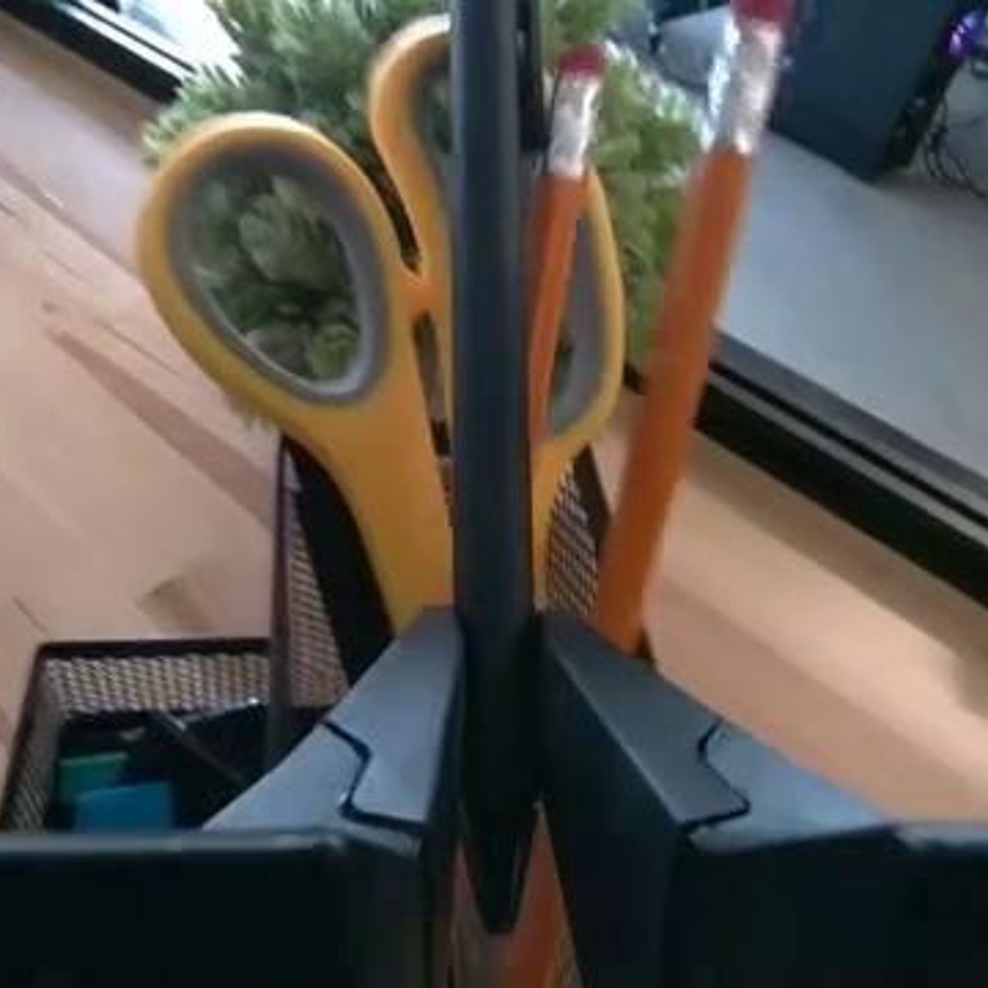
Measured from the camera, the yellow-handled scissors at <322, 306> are 207 millimetres away.
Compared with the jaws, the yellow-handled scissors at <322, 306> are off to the left.
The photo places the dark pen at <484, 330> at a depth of 107 millimetres.
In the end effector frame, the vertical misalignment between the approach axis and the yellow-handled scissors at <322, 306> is 24 millimetres up.
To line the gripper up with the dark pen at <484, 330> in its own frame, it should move 3 millimetres left and 37 millimetres up.
